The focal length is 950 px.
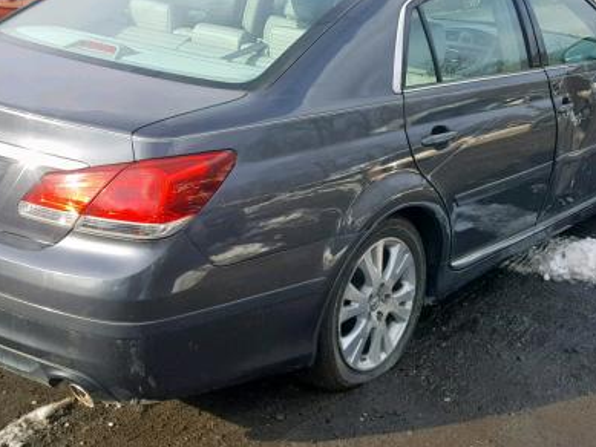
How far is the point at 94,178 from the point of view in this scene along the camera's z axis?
9.12 feet

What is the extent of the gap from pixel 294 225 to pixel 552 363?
1565 millimetres

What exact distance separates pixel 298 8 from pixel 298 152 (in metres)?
0.80

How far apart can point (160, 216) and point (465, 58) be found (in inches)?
73.4

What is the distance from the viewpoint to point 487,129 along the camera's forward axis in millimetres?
4102

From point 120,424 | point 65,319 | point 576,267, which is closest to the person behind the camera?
point 65,319

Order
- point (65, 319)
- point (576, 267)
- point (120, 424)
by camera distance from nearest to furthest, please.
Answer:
point (65, 319) → point (120, 424) → point (576, 267)

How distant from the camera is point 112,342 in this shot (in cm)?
282

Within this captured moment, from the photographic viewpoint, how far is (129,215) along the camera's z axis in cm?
277

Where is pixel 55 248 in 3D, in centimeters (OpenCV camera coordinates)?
(-73, 8, 284)

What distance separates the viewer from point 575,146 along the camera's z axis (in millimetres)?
4888

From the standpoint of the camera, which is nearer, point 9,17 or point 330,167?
point 330,167

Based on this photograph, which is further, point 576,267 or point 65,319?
point 576,267

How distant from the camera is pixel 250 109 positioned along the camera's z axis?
307 cm

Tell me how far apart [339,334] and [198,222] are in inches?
35.4

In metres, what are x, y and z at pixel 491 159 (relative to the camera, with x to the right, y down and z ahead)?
(0.84, -0.28, 4.15)

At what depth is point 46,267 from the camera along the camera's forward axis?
282 centimetres

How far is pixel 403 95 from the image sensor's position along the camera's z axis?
11.9ft

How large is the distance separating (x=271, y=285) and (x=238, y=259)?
0.63 ft

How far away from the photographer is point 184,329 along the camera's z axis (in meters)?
2.91

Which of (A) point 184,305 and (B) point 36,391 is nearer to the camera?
(A) point 184,305

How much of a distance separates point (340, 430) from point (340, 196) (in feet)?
2.79

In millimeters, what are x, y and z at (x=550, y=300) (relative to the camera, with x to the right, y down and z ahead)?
(1239, 378, 4725)
